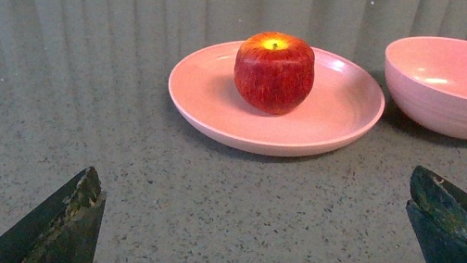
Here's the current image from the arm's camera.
A gripper closing on the apple needs an opening of about 0.070 m.
As for the apple and the plate, the farther away is the plate.
